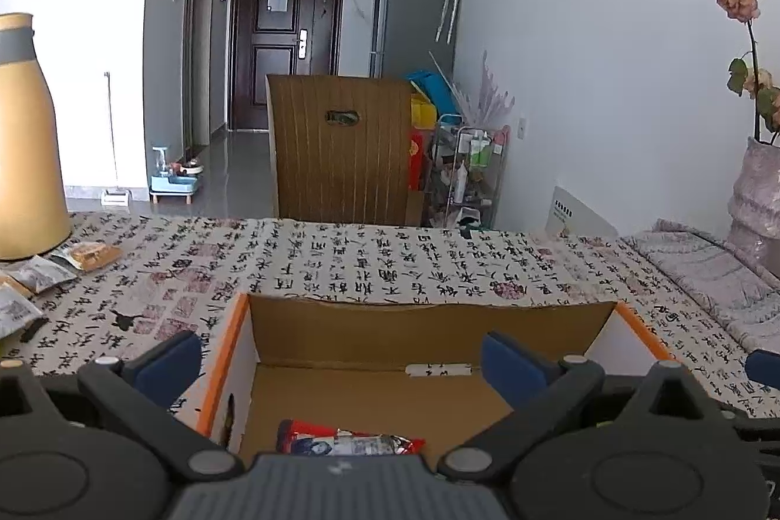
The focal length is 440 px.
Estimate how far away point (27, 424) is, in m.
0.06
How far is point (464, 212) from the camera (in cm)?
208.7
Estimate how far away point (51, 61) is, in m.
2.23
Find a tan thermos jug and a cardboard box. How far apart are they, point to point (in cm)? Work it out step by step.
Tan thermos jug: at (5, 120), depth ≈ 39.7 cm
Cardboard box: at (338, 134), depth ≈ 111.7 cm
Offset in the image plane ≈ 40.5 cm
Depth offset = 111.7 - 39.7 = 72.0 cm
Distance = √(offset in the image plane² + depth offset²) = √(40.5² + 72.0²) = 82.6 cm
